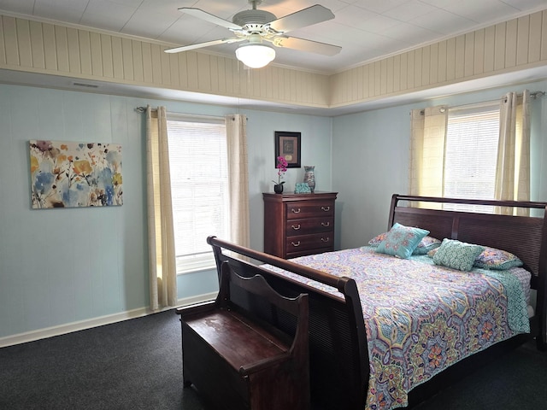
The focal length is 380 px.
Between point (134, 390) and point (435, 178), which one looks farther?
point (435, 178)

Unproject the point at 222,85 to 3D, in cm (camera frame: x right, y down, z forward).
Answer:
(-51, -121, 382)

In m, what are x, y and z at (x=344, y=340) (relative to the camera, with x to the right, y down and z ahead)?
(0.36, 0.68, 1.90)

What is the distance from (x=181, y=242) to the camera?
4.17m

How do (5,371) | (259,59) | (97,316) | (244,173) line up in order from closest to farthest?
(259,59) < (5,371) < (97,316) < (244,173)

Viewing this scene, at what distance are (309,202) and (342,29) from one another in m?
2.00

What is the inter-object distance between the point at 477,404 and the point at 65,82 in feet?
12.7

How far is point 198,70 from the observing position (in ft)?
11.9

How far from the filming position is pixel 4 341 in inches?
127

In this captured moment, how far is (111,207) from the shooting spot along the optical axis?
3.67m

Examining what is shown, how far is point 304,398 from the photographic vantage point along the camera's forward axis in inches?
78.8

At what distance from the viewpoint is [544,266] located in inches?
116

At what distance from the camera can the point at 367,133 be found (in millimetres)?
4773

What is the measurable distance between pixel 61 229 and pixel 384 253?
300 cm

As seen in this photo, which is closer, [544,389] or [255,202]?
[544,389]

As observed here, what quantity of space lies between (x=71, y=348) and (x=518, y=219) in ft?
12.8

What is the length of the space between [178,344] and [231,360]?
147cm

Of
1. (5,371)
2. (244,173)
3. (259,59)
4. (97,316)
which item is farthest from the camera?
(244,173)

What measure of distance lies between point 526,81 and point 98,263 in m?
4.21

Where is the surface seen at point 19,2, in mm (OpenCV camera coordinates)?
(-1724, -1376, 2557)

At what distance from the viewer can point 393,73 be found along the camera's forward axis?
153 inches

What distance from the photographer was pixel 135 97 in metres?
3.75

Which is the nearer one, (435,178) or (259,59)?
(259,59)
